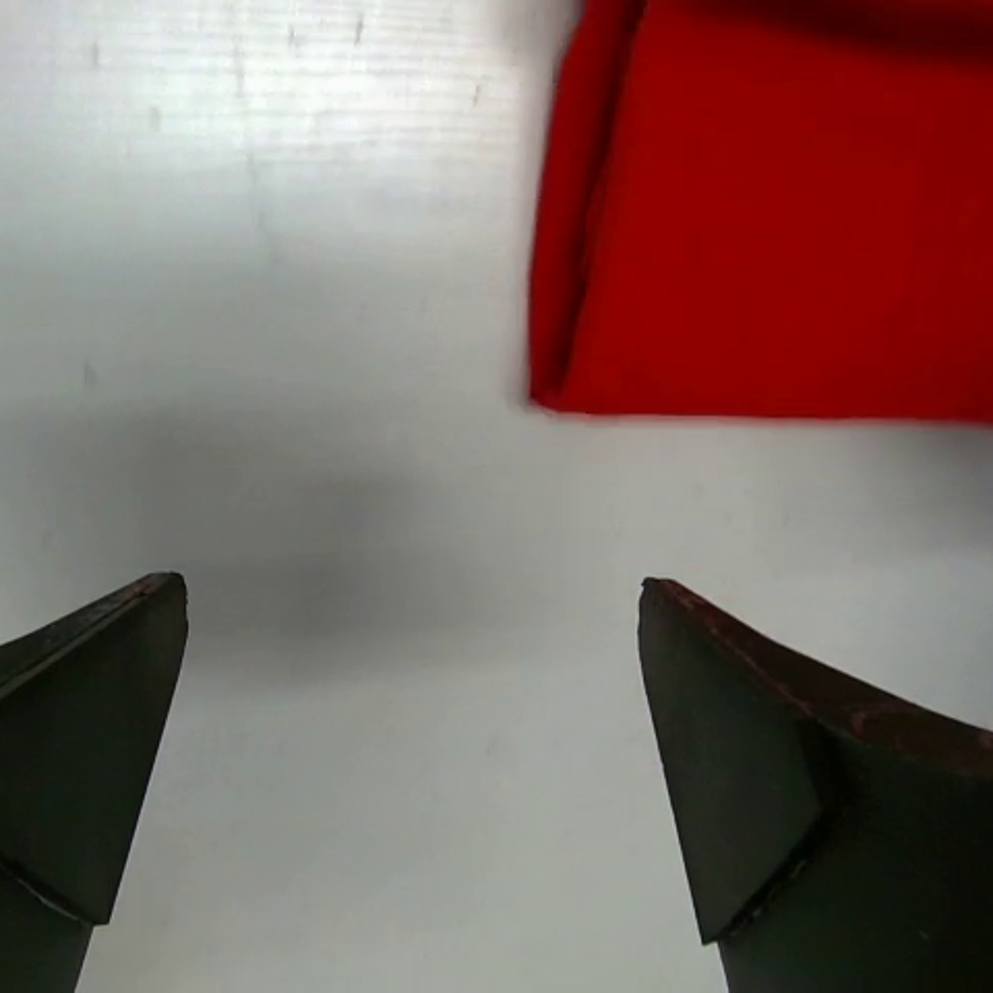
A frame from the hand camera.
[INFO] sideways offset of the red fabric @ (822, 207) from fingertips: Right by 11.9cm
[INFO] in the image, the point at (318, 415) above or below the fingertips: Above
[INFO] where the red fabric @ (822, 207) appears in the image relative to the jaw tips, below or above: Above
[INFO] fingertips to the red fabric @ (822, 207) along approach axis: 14.0cm
